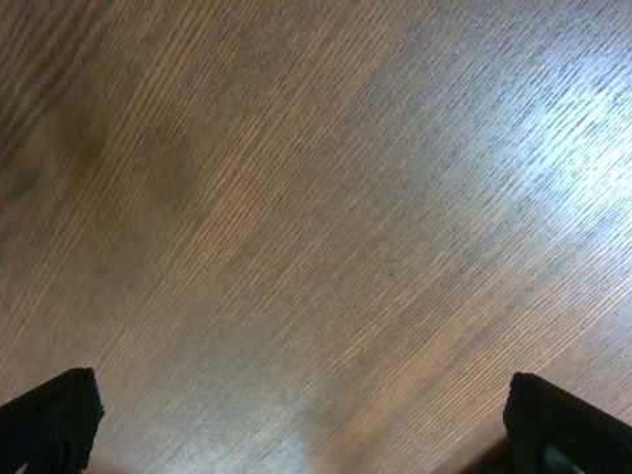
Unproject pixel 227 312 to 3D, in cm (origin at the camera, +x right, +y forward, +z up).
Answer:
(-4.9, 23.2, -4.1)

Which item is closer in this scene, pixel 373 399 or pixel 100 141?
pixel 100 141

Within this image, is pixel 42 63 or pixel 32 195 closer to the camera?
pixel 42 63

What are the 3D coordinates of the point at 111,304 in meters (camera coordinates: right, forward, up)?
(-0.111, 0.227, -0.037)

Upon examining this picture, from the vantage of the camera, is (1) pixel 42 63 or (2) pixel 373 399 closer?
(1) pixel 42 63

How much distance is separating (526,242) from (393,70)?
112 millimetres

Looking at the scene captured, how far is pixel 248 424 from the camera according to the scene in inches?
10.51

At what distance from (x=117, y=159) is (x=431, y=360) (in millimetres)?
201

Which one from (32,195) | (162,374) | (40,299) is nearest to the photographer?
(32,195)

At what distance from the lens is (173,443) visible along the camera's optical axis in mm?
271

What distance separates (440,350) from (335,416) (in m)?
0.078

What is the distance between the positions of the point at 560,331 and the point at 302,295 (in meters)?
0.149

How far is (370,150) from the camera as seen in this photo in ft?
0.657

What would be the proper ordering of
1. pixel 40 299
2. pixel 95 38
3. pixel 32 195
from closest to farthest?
pixel 95 38
pixel 32 195
pixel 40 299

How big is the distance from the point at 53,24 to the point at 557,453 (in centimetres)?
22.0

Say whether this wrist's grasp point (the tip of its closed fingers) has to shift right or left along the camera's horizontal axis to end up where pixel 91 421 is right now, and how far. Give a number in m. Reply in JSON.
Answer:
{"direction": "left", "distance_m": 0.045}

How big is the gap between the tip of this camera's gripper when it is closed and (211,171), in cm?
13.2

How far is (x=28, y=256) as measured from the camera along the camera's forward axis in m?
0.213

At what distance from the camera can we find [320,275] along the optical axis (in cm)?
22.6

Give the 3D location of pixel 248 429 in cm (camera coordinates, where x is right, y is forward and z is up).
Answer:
(-4.3, 26.9, -12.2)

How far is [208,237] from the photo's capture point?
21.4 centimetres

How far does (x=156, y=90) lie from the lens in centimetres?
18.4

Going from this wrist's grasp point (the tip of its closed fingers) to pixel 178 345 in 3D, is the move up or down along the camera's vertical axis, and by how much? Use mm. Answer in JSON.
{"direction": "down", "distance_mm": 27}

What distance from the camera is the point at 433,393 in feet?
0.861

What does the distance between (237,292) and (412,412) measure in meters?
0.136

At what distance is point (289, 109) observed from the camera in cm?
19.1

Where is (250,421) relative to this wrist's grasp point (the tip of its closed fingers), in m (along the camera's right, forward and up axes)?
(-0.037, 0.171, -0.081)
